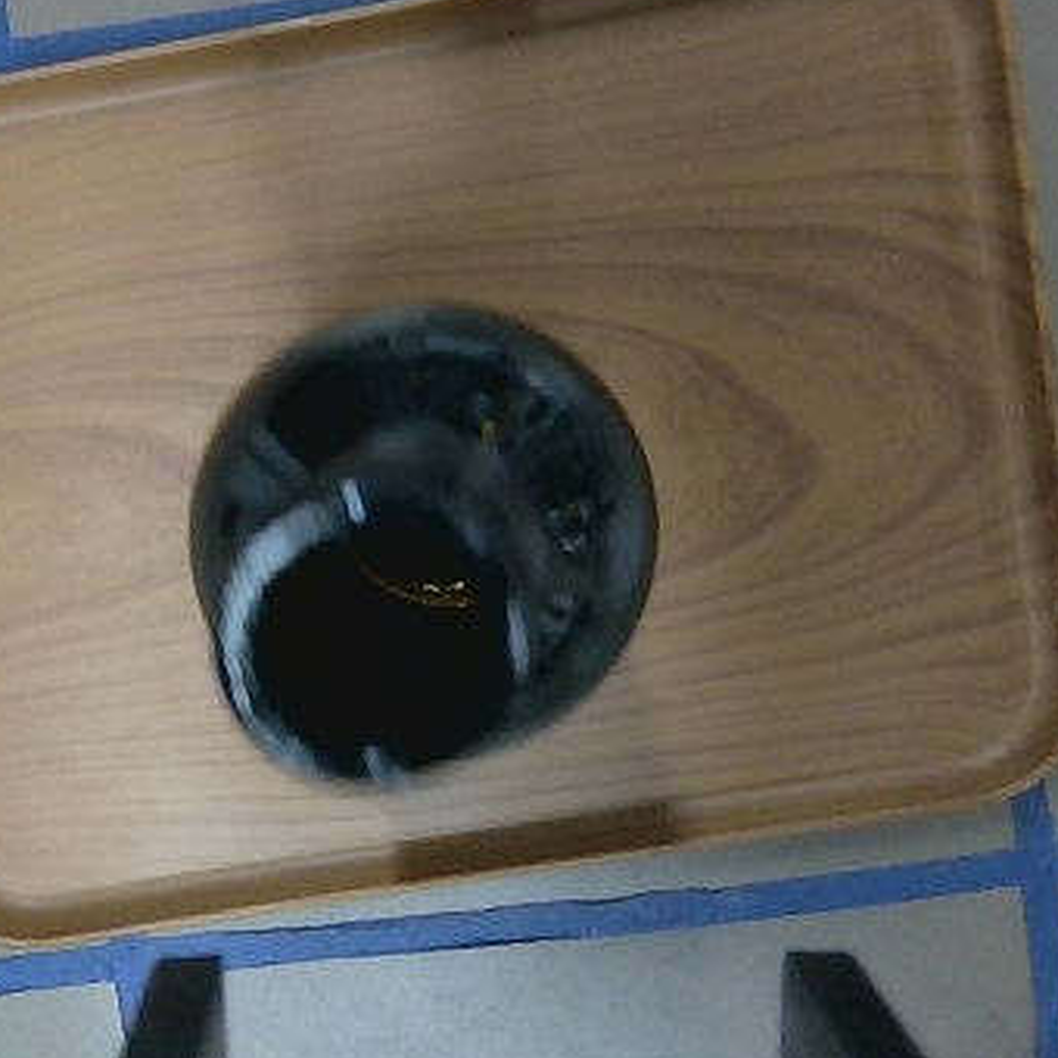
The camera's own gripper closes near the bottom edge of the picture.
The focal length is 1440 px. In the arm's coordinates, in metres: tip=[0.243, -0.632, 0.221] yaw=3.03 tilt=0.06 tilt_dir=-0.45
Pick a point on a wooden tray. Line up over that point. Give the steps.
Wooden tray: pixel (723, 163)
Where the gripper would land: (480, 653)
Gap right in the picture ≈ 0.062 m
Gap up in the picture ≈ 0.126 m
Picture right, in the arm's axes = (cos(yaw), sin(yaw)) = (cos(3.03), sin(3.03)) = (-0.994, 0.111)
Picture up, in the arm's axes = (-sin(yaw), cos(yaw)) = (-0.111, -0.994)
Move = gap right × picture right + gap up × picture up = 0.062 × (-0.994, 0.111) + 0.126 × (-0.111, -0.994) = (-0.076, -0.118) m
Target = tip + move = (0.243, -0.632) + (-0.076, -0.118) = (0.167, -0.750) m
Length of the move = √((-0.076)² + (-0.118)²) = 0.140 m
Lined up before the move (within 0.02 m)? 0.140 ≥ 0.02, so no
